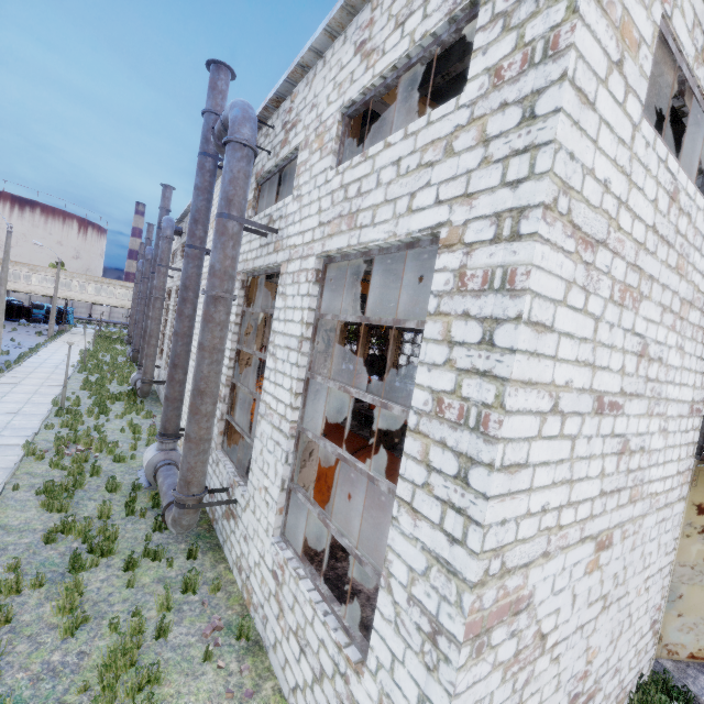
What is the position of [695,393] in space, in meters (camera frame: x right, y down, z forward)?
(5.98, 0.72, 6.12)

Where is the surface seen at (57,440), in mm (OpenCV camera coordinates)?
(-10560, 3178, 12633)

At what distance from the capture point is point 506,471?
311 cm

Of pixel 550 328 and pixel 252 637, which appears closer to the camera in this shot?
pixel 550 328

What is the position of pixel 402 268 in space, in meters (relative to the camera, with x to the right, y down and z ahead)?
(0.85, -1.41, 5.98)

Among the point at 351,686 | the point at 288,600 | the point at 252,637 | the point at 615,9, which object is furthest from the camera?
the point at 252,637

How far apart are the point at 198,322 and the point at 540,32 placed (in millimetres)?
13699

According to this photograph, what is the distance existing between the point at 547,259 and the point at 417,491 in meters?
2.55

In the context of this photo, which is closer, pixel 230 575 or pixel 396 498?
pixel 396 498

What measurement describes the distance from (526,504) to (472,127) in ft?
12.5

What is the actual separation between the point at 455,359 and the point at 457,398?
1.27 ft

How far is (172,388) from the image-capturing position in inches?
428

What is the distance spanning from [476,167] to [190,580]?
8.64 metres

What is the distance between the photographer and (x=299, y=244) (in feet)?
22.5

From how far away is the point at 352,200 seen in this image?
5.41m

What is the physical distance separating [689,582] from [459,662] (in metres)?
6.98

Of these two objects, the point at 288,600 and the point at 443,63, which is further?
the point at 443,63

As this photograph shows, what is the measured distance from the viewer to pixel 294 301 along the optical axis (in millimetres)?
6766

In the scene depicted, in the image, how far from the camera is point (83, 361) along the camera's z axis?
28.2 metres

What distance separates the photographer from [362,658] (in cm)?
429

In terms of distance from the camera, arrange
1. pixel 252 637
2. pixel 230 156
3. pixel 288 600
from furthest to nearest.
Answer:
pixel 230 156, pixel 252 637, pixel 288 600

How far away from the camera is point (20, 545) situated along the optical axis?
766cm

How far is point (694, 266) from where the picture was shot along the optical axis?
5227 mm
